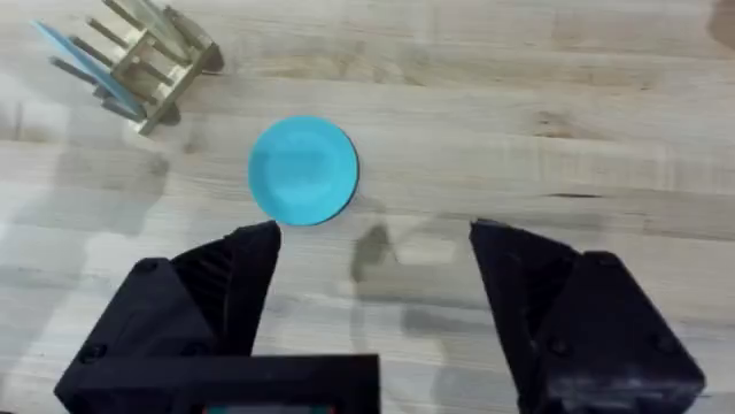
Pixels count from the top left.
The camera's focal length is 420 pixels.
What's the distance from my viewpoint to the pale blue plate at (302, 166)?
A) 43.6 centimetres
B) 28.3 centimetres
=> A
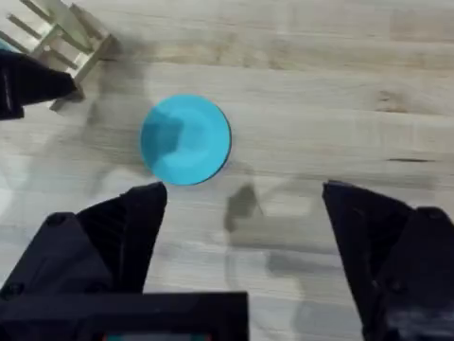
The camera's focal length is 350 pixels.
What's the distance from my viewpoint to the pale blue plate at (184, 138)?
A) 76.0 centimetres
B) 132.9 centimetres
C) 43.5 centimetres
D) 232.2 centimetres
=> C
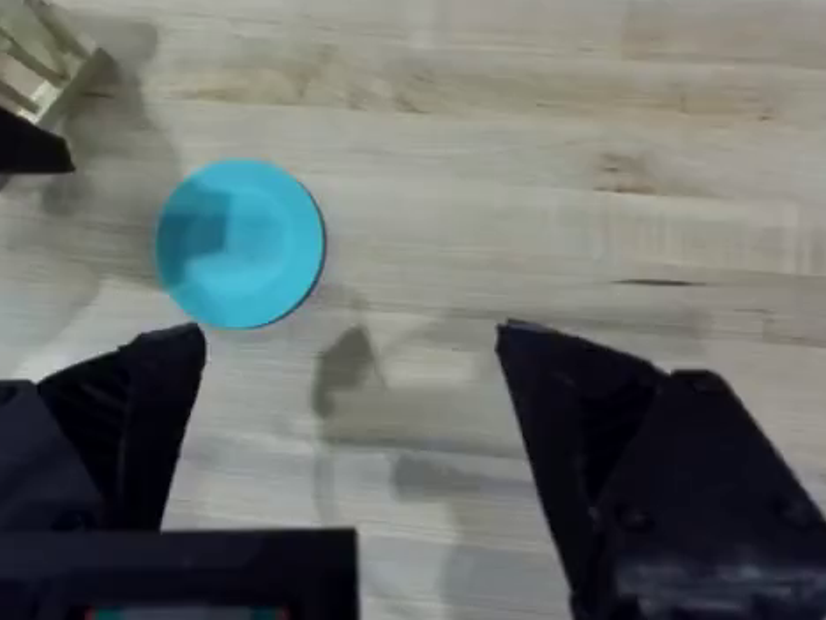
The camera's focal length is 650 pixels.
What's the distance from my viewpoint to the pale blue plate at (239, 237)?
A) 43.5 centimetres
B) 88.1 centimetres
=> A
